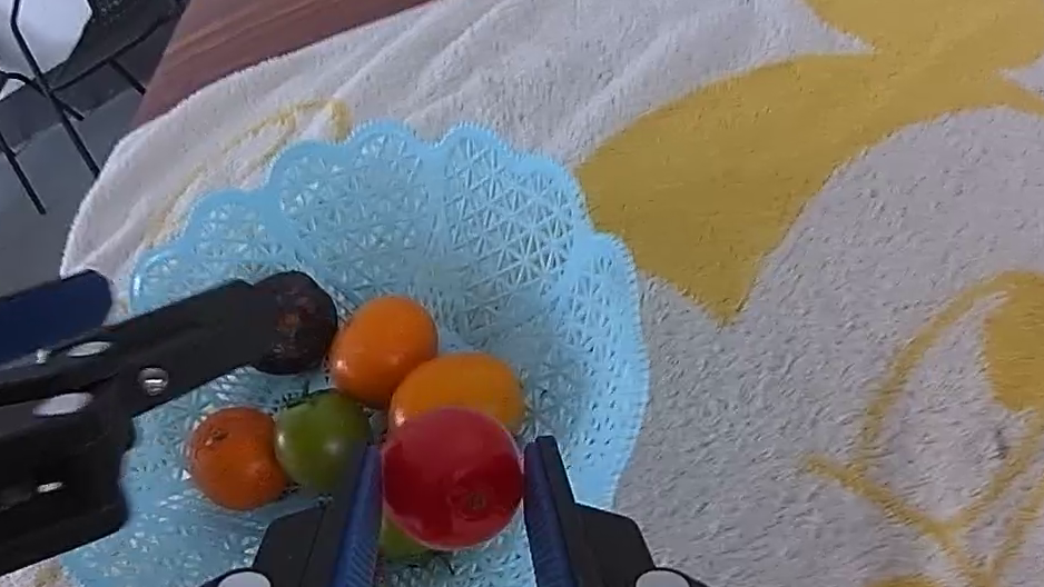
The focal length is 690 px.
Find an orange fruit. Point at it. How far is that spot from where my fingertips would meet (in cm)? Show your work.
Where the fingertips would meet: at (457, 474), depth ≈ 12.9 cm
Orange fruit: at (386, 340), depth ≈ 23.2 cm
Forward = object depth − fingertip depth = 23.2 − 12.9 = 10.3 cm
Right of the fingertips ≈ -2.3 cm
Down from the fingertips ≈ -1.8 cm
Distance = √(forward² + right² + down²) = √(10.3² + (-2.3)² + (-1.8)²) = 10.7 cm
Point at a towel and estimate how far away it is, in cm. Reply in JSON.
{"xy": [980, 381], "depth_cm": 17.4}
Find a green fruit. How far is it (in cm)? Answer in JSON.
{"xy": [324, 431], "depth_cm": 21.7}
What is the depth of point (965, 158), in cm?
21.9
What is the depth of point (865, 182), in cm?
23.2
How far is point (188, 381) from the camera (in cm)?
12.7
